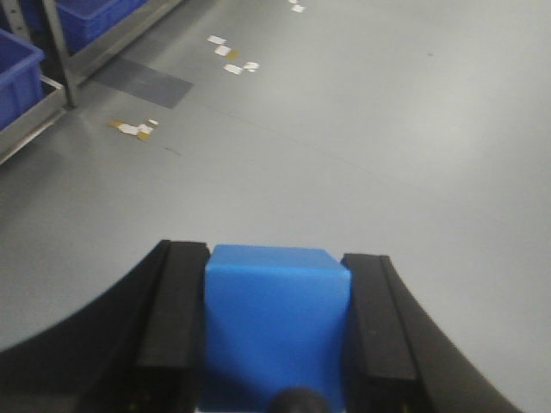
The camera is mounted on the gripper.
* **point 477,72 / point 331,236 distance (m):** 1.05
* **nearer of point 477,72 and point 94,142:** point 94,142
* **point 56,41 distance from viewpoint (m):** 1.15
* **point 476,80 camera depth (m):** 1.78
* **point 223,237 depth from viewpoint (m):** 1.27
